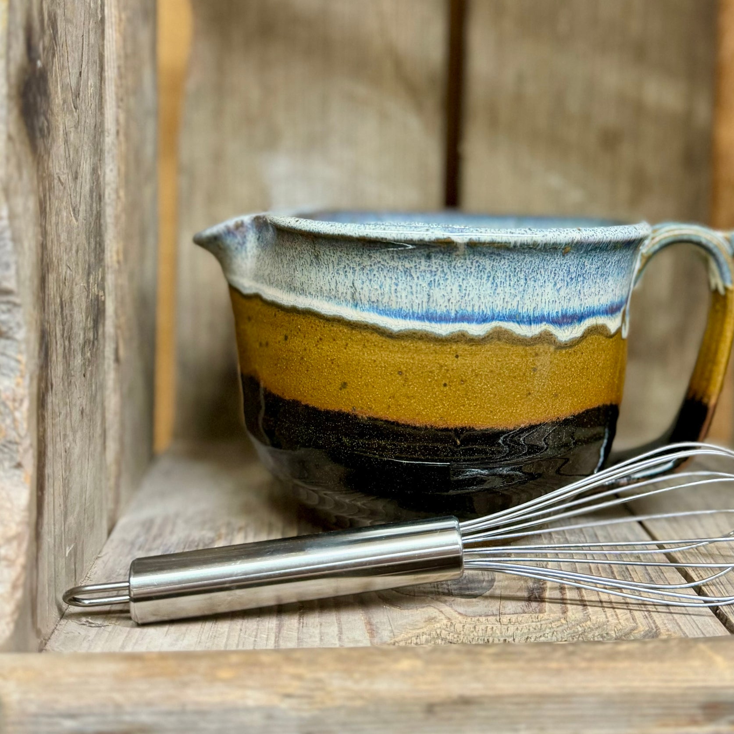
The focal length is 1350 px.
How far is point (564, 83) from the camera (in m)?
0.531
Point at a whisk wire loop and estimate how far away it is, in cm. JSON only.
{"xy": [650, 550], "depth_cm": 39.3}
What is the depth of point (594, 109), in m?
0.533
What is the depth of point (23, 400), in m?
0.330
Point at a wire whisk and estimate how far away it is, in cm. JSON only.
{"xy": [579, 552], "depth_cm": 41.2}
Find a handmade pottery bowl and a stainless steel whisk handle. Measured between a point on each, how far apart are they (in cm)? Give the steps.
Handmade pottery bowl: pixel (444, 351), depth: about 37.3 cm
Stainless steel whisk handle: pixel (284, 570), depth: about 35.9 cm
Offset in the image plane: about 7.1 cm
Depth offset = 37.3 - 35.9 = 1.4 cm
Distance = sqrt(offset in the image plane^2 + depth offset^2) = sqrt(7.1^2 + 1.4^2) = 7.2 cm
